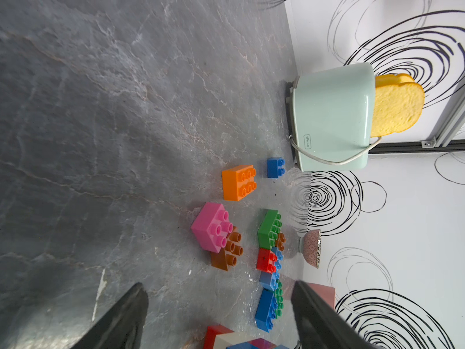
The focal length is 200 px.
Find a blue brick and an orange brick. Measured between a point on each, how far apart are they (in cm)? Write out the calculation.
Blue brick: pixel (275, 163), depth ~ 34.7 cm
Orange brick: pixel (239, 181), depth ~ 21.6 cm
Offset across the image ~ 8.4 cm
Depth offset = 34.7 - 21.6 = 13.1 cm
Distance = sqrt(offset across the image**2 + depth offset**2) = sqrt(8.4**2 + 13.1**2) = 15.6 cm
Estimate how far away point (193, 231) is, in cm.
17.7
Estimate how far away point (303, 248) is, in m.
0.624
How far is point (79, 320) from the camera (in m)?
0.102
